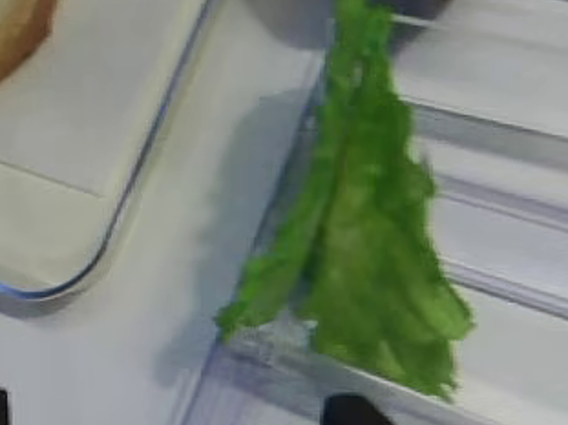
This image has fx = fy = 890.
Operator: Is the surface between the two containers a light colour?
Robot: Yes, it is whitish.
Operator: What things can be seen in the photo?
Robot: A green leaf, a clear ridged container, a round-cornered tray, part of a brownish item, and dark shapes at the edges
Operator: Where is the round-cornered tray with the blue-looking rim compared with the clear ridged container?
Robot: The round-cornered tray is to the left of the clear ridged container, with a strip of white surface between them.
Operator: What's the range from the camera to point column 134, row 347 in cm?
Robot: 31 centimetres
